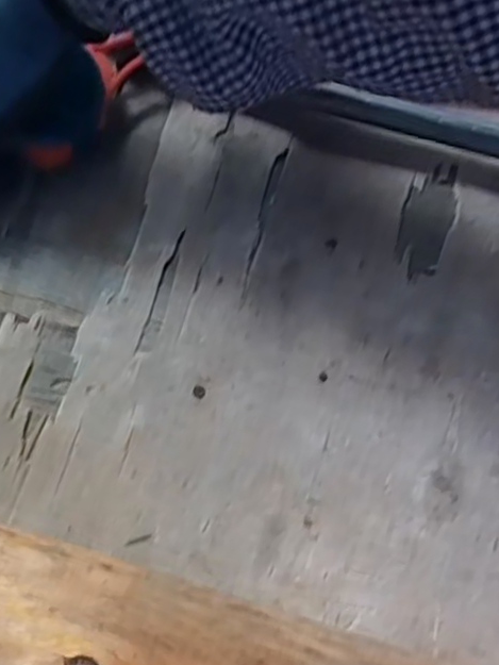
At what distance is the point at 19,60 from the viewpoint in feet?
1.150

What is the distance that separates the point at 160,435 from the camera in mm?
354

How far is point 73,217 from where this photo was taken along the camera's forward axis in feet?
1.328

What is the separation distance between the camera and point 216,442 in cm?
35.1

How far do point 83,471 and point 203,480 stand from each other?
2.35 inches

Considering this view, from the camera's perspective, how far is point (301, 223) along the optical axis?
40.2 centimetres

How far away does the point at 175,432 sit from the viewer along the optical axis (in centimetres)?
35.4

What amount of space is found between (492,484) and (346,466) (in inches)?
2.78

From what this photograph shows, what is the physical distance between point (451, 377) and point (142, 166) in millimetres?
204

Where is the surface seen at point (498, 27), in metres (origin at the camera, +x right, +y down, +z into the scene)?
(0.082, -0.097, 0.258)

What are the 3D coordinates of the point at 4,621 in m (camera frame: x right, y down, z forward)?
(-0.106, 0.126, 0.293)

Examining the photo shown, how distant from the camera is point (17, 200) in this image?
40.5cm

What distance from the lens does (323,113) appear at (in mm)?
410

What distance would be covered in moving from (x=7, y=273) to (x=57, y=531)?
0.143 m

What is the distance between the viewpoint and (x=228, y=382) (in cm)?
36.5

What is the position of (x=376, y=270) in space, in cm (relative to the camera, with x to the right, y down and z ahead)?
(6.7, -3.0, 39.4)
